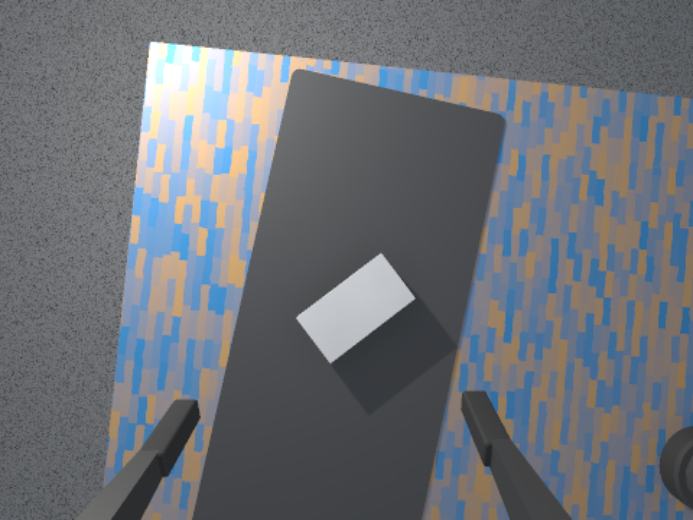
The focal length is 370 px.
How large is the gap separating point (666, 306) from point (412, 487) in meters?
0.355

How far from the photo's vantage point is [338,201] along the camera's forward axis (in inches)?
16.53

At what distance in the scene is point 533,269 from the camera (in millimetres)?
417

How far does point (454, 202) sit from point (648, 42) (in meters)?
1.183

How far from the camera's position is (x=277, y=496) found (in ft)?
1.359

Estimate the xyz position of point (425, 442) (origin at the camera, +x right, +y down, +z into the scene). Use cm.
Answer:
(8.8, 20.4, 41.3)

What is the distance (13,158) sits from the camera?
1101mm

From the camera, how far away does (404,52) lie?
1.091 m

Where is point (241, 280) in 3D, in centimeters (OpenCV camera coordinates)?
(-11.7, 2.4, 42.1)

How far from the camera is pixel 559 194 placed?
41.8cm

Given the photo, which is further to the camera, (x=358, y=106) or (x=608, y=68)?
(x=608, y=68)

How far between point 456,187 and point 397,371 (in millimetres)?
219

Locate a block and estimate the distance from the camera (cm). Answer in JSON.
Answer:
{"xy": [355, 308], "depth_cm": 38.8}

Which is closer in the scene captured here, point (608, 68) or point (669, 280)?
point (669, 280)

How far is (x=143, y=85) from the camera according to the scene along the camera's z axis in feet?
3.608

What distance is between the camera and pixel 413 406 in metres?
0.414

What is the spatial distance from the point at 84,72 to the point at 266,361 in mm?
1155
